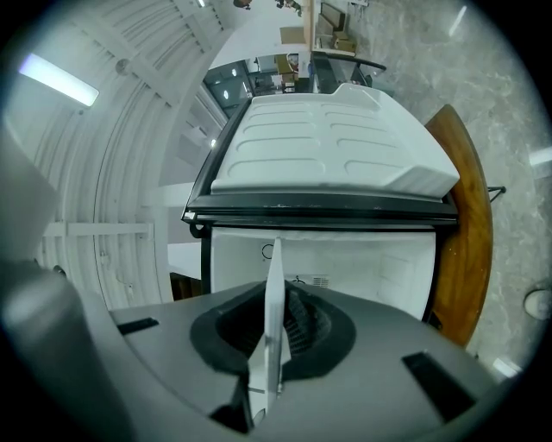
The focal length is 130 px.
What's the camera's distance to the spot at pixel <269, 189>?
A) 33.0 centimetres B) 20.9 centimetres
B)

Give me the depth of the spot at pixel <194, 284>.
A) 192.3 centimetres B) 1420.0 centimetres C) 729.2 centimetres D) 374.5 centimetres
A)

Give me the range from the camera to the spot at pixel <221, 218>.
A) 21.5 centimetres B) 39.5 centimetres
A)

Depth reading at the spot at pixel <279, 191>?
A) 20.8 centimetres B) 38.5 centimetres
A)

